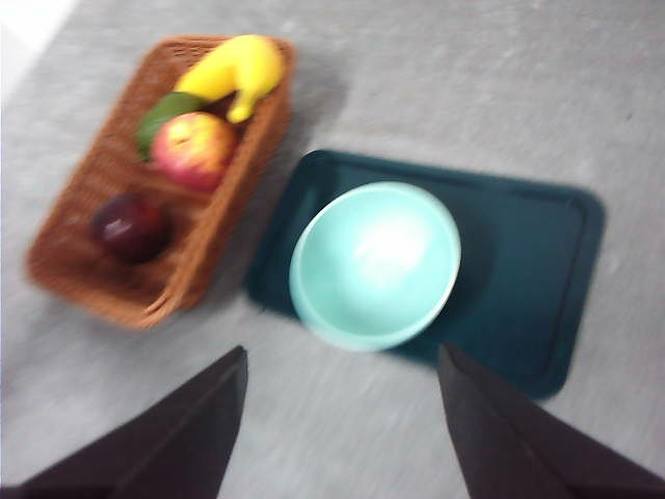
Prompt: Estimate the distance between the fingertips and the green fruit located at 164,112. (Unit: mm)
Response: Estimated at 407 mm.

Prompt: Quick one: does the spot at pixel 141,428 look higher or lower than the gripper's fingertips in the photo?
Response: In the photo, the spot at pixel 141,428 appears lower than the gripper's fingertips.

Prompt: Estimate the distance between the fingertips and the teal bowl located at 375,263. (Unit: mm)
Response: Estimated at 266 mm.

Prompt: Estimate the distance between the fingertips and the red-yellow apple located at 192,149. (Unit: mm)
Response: Estimated at 344 mm.

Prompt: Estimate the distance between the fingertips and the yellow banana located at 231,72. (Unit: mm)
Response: Estimated at 387 mm.

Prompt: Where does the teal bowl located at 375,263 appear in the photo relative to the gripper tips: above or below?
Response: In the photo, the teal bowl located at 375,263 is above the gripper tips.

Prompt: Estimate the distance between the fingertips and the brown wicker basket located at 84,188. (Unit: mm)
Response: Estimated at 450 mm.

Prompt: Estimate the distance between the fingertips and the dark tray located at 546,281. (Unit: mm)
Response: Estimated at 263 mm.

